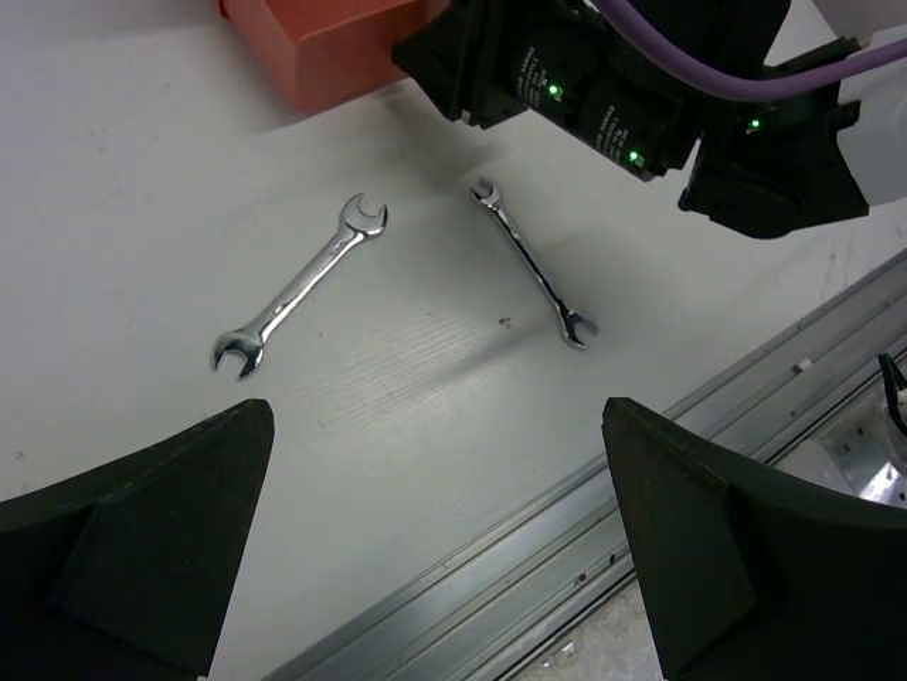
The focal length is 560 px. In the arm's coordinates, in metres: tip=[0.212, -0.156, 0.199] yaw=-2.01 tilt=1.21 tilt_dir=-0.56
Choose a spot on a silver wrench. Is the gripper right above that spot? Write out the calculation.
Silver wrench: at (357, 227)
Where the gripper would land: (355, 472)
Offset right in the picture ~ -0.006 m
Offset up in the picture ~ 0.166 m
Picture right, in the arm's axes = (cos(yaw), sin(yaw)) = (cos(-2.01), sin(-2.01)) = (-0.425, -0.905)
Picture up, in the arm's axes = (-sin(yaw), cos(yaw)) = (0.905, -0.425)
Move = offset right * picture right + offset up * picture up = -0.006 * (-0.425, -0.905) + 0.166 * (0.905, -0.425) = (0.153, -0.065) m
New position = tip + move = (0.212, -0.156) + (0.153, -0.065) = (0.365, -0.221) m
Distance to move = sqrt(0.153**2 + (-0.065)**2) = 0.166 m
Lined up (within 0.02 m)? 0.166 >= 0.02, so no
